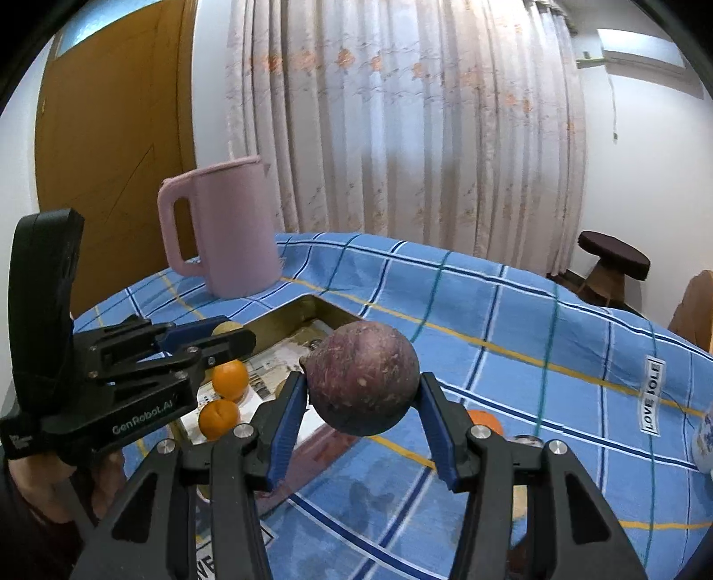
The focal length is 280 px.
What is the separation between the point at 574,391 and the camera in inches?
8.16

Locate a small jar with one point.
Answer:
[526,442]

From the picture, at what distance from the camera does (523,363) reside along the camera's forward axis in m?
0.253

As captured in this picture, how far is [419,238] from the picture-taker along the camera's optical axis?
124.8 cm

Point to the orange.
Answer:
[484,422]

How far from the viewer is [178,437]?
17.8cm

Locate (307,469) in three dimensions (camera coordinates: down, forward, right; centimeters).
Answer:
(11.0, 16.0, -3.6)

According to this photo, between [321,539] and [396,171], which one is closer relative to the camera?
[321,539]

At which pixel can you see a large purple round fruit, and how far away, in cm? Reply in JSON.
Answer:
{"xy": [362, 384], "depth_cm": 9.6}

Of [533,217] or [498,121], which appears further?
[533,217]

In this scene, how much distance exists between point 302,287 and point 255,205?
149 millimetres

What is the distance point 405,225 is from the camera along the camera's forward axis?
121.8 centimetres

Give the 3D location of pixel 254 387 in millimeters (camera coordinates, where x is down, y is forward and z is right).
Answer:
(78, 244, -102)

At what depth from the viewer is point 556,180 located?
137.4 cm

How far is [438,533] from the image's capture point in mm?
127

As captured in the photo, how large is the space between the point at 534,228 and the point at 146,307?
205.7cm

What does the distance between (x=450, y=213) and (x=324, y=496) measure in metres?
1.346

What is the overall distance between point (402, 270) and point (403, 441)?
0.228 meters

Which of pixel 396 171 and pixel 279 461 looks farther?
pixel 396 171

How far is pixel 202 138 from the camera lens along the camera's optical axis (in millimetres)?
766
